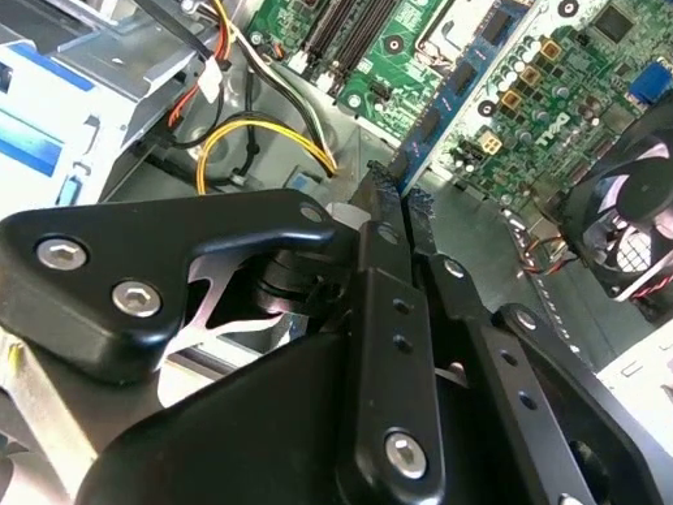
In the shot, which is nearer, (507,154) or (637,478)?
(637,478)

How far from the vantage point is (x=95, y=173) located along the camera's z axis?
0.683ft

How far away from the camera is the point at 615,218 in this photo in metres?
0.28

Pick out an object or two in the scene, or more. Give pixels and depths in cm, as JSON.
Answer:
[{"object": "drive cage", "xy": [13, 99], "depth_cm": 18.5}]

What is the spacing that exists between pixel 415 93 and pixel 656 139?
0.465 feet

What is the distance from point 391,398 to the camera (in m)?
0.07

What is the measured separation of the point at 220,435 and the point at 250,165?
0.32 meters

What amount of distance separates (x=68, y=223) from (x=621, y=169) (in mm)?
291

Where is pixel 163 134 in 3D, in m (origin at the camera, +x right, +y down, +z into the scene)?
(-0.098, -0.067, 0.294)

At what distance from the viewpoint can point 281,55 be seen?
31.5 centimetres

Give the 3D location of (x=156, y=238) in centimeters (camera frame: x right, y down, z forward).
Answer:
(-3.0, -0.2, 8.7)

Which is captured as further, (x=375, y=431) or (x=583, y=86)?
(x=583, y=86)

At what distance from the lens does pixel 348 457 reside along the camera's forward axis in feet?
0.21

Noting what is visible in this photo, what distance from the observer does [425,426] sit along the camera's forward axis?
0.07 meters

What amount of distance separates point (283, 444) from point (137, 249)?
39mm

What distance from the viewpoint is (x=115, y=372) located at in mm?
71

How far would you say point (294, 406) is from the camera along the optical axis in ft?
0.24

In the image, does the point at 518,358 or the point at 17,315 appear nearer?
the point at 17,315
